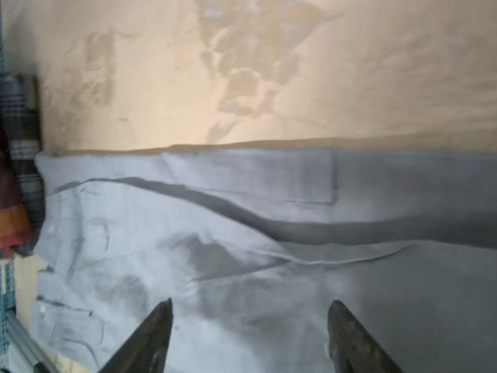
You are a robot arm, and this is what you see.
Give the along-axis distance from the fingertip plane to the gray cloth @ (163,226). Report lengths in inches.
4.6 in.
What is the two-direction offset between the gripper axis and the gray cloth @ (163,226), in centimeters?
It's 7.5 cm left and 4.5 cm down.
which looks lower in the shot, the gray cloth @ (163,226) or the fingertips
In the shot, the fingertips appear lower than the gray cloth @ (163,226).
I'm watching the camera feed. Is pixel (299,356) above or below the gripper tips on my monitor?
Pixel (299,356) appears below the gripper tips in the image.
